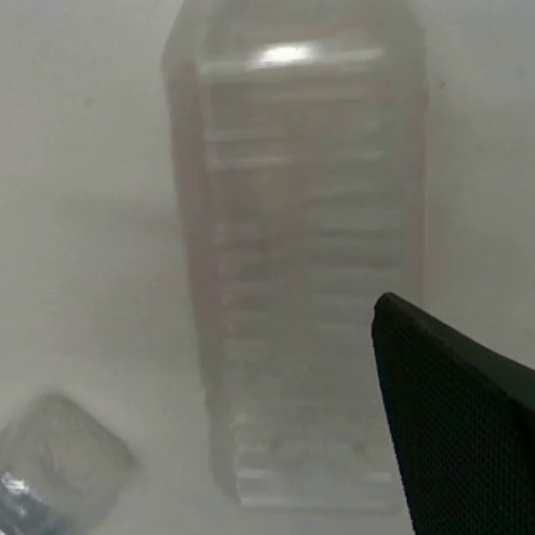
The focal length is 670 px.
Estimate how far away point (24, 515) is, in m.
0.309
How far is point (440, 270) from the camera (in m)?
0.286
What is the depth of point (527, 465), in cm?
7.8
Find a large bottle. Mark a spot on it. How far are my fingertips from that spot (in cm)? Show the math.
Where the fingertips would meet: pixel (172, 303), depth ≈ 14.9 cm
Large bottle: pixel (303, 185), depth ≈ 28.2 cm
Forward = object depth − fingertip depth = 28.2 − 14.9 = 13.3 cm
Right of the fingertips ≈ 5.0 cm
Down from the fingertips ≈ -3.5 cm
Straight-line distance = √(forward² + right² + down²) = √(13.3² + 5.0² + (-3.5)²) = 14.6 cm
